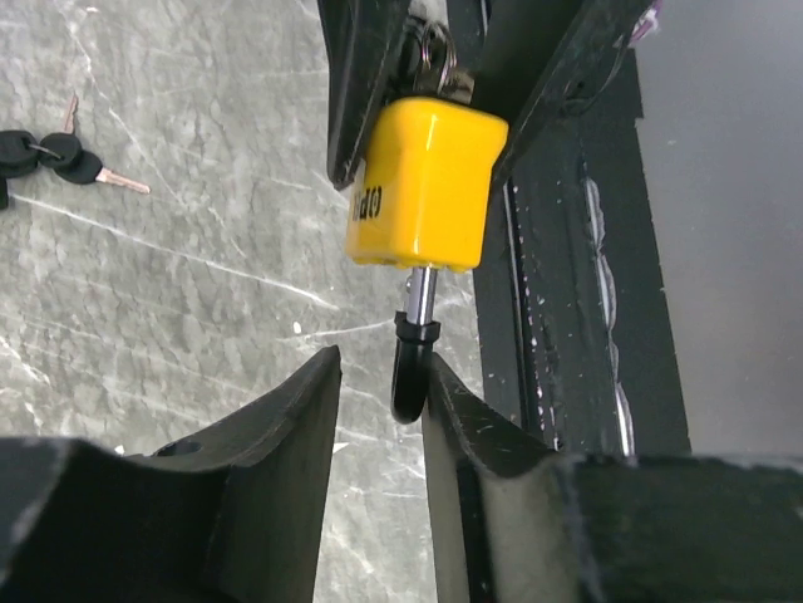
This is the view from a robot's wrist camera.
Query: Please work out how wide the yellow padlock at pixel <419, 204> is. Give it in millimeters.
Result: 31
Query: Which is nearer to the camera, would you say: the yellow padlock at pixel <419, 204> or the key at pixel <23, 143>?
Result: yellow padlock
